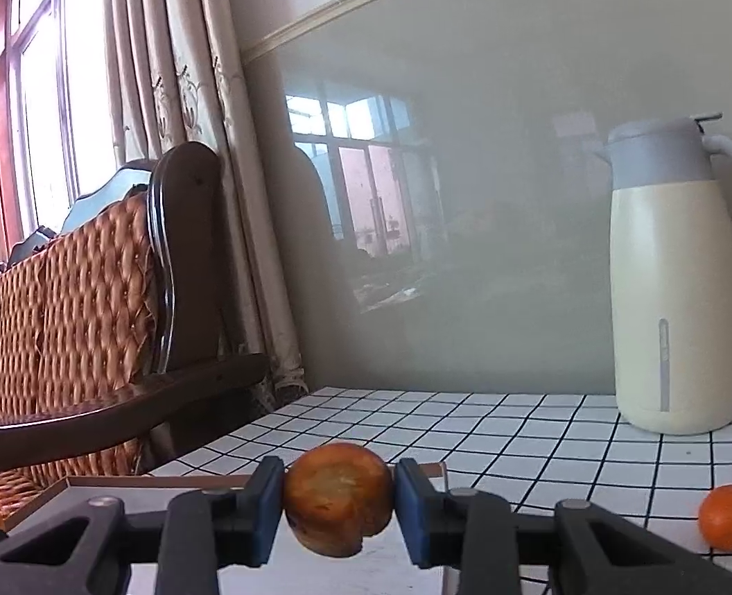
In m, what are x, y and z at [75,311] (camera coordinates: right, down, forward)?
(-0.519, 0.016, 0.826)

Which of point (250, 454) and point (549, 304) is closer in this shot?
point (250, 454)

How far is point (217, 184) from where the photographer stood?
76.5cm

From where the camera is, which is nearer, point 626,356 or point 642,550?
point 642,550

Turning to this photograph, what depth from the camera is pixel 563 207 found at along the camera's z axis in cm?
55.0

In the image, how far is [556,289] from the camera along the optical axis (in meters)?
0.569

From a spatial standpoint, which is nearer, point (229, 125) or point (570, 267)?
point (570, 267)

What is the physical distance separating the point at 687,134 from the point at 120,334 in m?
0.754

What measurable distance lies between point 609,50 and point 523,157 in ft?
0.550

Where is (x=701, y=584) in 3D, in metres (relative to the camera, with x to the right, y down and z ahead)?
(0.048, 0.039, 0.053)

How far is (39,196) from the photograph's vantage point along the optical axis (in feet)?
5.196

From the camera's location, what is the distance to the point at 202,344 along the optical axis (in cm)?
71.7

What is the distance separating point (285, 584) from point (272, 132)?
66.8cm

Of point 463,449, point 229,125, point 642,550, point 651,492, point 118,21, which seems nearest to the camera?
point 642,550

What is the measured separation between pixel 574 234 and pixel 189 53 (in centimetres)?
65.1

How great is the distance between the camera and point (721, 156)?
418mm

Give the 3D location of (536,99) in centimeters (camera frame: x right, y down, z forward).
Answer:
(19.7, -23.1, 54.4)

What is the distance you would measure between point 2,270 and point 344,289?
124.1cm

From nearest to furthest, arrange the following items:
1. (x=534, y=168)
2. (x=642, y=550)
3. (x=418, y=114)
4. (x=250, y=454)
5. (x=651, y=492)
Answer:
1. (x=642, y=550)
2. (x=651, y=492)
3. (x=250, y=454)
4. (x=534, y=168)
5. (x=418, y=114)

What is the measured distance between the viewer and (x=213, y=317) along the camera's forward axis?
0.738 m

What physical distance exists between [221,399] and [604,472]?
525 millimetres

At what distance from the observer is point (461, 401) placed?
58.2 cm

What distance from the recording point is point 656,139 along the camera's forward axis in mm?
369
